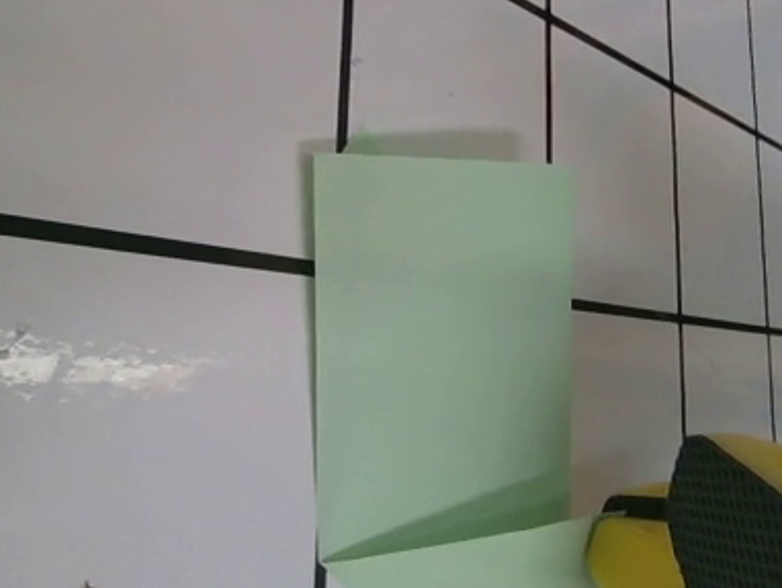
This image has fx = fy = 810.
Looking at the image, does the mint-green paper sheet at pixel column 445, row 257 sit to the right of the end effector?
Yep
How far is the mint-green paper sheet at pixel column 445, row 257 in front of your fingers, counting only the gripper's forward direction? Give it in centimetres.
About 13.0 cm
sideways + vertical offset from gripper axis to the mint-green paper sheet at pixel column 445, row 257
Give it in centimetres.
4.2 cm right, 5.3 cm down
